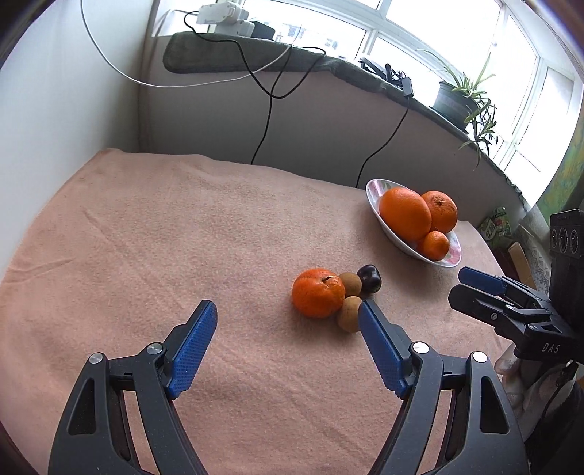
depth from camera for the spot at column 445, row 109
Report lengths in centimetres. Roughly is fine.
43
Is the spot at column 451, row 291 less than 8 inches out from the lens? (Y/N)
Y.
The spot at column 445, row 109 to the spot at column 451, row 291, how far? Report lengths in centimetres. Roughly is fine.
62
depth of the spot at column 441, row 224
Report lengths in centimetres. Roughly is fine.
27
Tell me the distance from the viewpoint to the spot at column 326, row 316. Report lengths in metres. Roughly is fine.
0.17
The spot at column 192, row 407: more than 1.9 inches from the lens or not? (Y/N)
Y.
